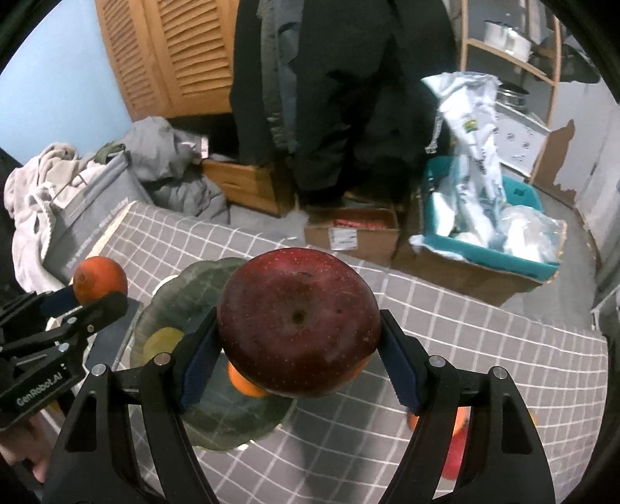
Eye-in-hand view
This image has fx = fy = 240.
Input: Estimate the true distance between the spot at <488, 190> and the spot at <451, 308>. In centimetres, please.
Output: Around 26.7cm
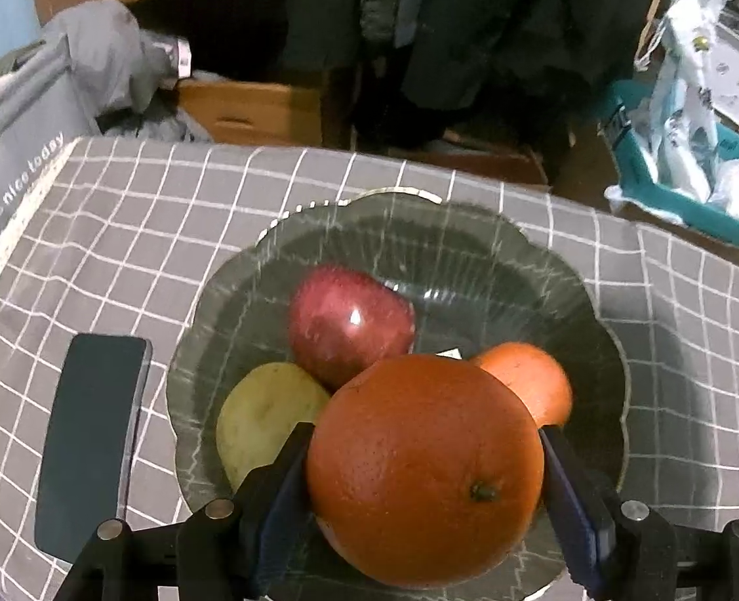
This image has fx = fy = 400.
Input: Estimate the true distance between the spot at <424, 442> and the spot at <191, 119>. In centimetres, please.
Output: Around 85.7cm
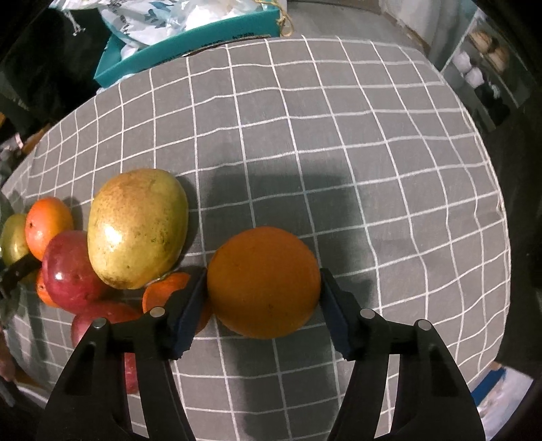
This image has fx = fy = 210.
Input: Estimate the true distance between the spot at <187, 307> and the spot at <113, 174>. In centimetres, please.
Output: Around 16.4cm
